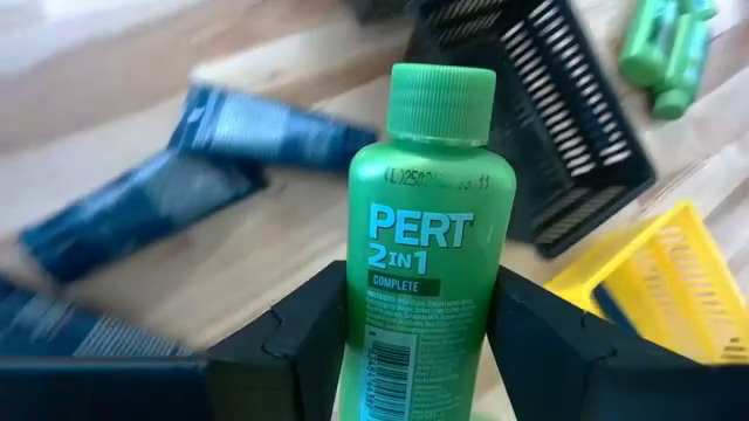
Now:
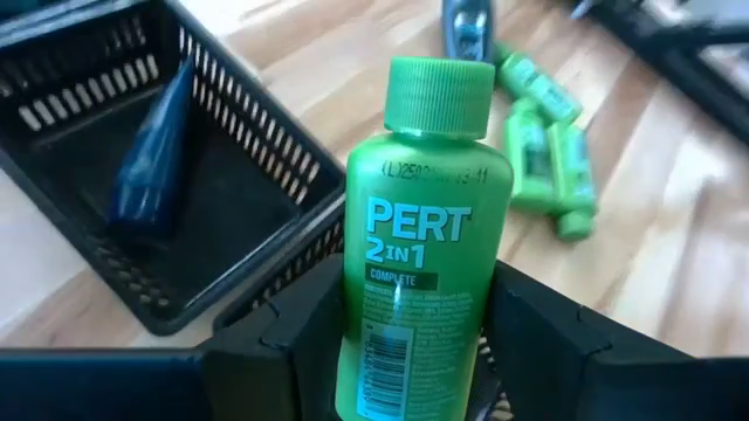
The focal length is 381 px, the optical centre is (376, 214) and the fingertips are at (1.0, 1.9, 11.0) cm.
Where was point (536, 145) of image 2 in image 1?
[666, 20]
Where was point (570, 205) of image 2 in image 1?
[675, 82]
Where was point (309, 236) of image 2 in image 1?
out of view
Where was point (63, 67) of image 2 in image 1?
out of view
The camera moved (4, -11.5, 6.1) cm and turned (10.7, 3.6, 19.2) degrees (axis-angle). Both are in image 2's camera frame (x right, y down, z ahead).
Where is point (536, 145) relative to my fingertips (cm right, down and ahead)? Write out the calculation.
Match in image 1: (666, 20)
Lens distortion: small
Corrected for the turn = (666, 20) rotated by (-10.7, -3.6, -19.2) degrees = (549, 39)
Parallax in y = 39 - 145 = -106 px
Pixels from centre = 39 - 214 = -175 px
Depth = (focal length * move down - pixels from centre * move ahead) / parallax = (381 * (-11.5) - (-175) * 6.1) / (-106) = (-4381.5 - (-1067.5)) / (-106) = -3314 / (-106) = 31.3 cm
Right of the camera = (x - centre x) * depth / focal length = (536 - 376) * 31.3 / 381 = 13.1 cm
Down from the camera = (y - centre y) * depth / focal length = (145 - 214) * 31.3 / 381 = -5.7 cm
From the fingertips = (right, down, depth) - fingertips = (13.1, -5.7, 31.3) - (1.0, 1.9, 11.0) = (12.1, -7.6, 20.3) cm
Would the fingertips close on that exact spot? no
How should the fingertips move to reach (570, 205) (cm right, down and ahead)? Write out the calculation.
Match in image 1: (675, 82)
Lens distortion: small
Corrected for the turn = (675, 82) rotated by (-10.7, -3.6, -19.2) degrees = (579, 84)
Parallax in y = 84 - 205 = -121 px
Pixels from centre = 84 - 214 = -130 px
Depth = (focal length * move down - pixels from centre * move ahead) / parallax = (381 * (-11.5) - (-130) * 6.1) / (-121) = (-4381.5 - (-793)) / (-121) = -3588.5 / (-121) = 29.7 cm
Right of the camera = (x - centre x) * depth / focal length = (570 - 376) * 29.7 / 381 = 15.1 cm
Down from the camera = (y - centre y) * depth / focal length = (205 - 214) * 29.7 / 381 = -0.7 cm
From the fingertips = (right, down, depth) - fingertips = (15.1, -0.7, 29.7) - (1.0, 1.9, 11.0) = (14.1, -2.6, 18.7) cm
Would the fingertips close on that exact spot? no
